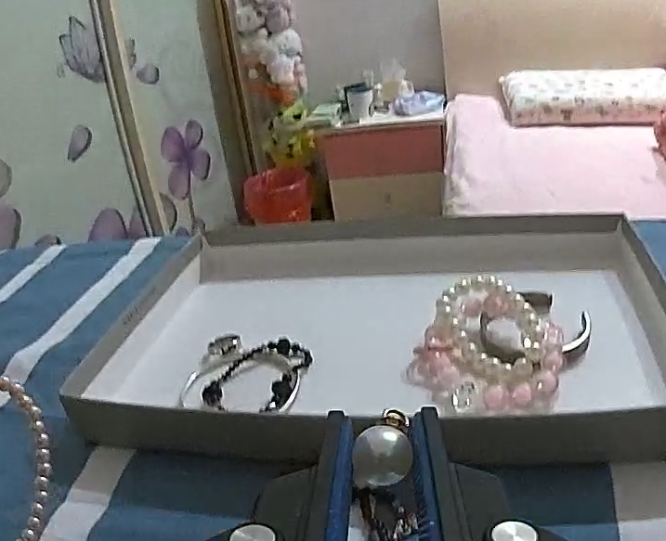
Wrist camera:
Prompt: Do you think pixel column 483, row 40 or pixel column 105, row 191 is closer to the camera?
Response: pixel column 105, row 191

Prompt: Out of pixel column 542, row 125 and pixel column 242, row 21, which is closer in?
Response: pixel column 542, row 125

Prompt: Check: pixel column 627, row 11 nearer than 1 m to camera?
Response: Nope

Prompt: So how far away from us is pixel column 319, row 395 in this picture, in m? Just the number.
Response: 0.30

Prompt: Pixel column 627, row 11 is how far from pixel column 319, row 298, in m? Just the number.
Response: 2.09

